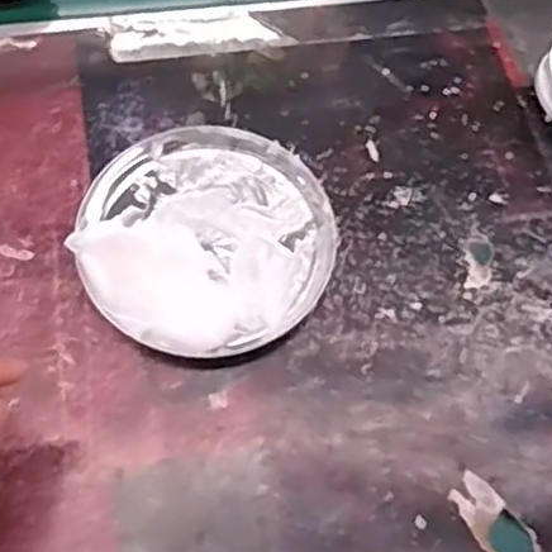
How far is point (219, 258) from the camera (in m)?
0.39
